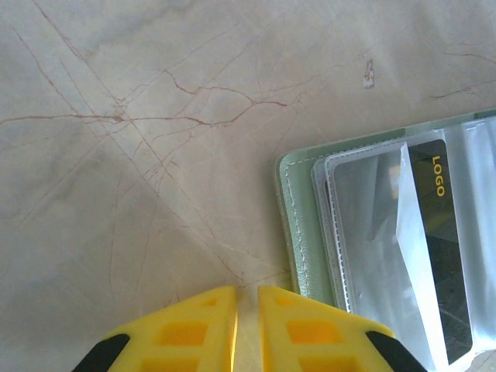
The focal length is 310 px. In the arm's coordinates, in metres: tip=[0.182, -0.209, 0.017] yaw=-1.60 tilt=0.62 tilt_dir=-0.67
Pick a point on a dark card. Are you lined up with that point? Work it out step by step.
Dark card: pixel (438, 256)
Going straight down, the gripper lands at: (242, 299)
Gap right in the image: about 0.073 m
Gap up in the image: about 0.009 m
Image right, in the arm's axes = (cos(yaw), sin(yaw)) = (cos(-1.60), sin(-1.60)) = (-0.029, -1.000)
Image up, in the arm's axes = (-sin(yaw), cos(yaw)) = (1.000, -0.029)
Move = gap right * image right + gap up * image up = 0.073 * (-0.029, -1.000) + 0.009 * (1.000, -0.029) = (0.007, -0.073) m
Goal = tip + move = (0.182, -0.209) + (0.007, -0.073) = (0.189, -0.282) m
Distance to move = sqrt(0.007^2 + (-0.073)^2) = 0.073 m
Lined up (within 0.02 m)? 0.073 >= 0.02, so no
